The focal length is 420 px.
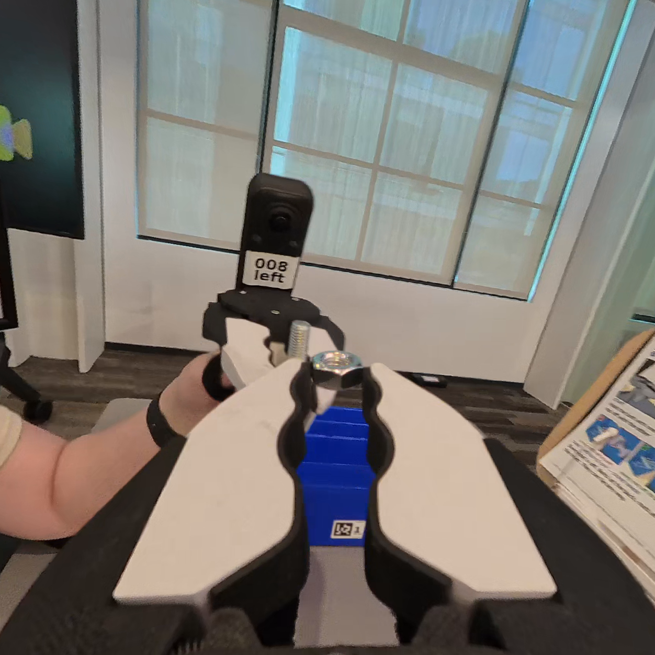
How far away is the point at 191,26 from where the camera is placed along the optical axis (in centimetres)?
267.3

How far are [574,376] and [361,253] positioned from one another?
2070 mm

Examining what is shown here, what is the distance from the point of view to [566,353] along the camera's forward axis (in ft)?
10.702

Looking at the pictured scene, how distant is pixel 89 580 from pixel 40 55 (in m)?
1.574

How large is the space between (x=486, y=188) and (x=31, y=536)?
3.393 m

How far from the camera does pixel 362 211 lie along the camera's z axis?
3.100m

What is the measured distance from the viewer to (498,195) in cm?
325.3

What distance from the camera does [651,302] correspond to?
12.338 ft

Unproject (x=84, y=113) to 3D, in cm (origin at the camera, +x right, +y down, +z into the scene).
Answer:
(-124.6, -106.7, 243.8)

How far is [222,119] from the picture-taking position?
2.808 meters

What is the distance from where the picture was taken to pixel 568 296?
10.940 ft

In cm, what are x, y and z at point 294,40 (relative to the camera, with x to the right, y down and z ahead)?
(-17.6, -164.5, 278.2)

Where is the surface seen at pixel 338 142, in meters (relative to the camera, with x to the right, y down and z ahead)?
(0.093, -1.163, 2.965)

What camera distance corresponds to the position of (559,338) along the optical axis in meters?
3.360

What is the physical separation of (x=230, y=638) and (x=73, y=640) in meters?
0.022

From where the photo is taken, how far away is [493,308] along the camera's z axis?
3.383 meters
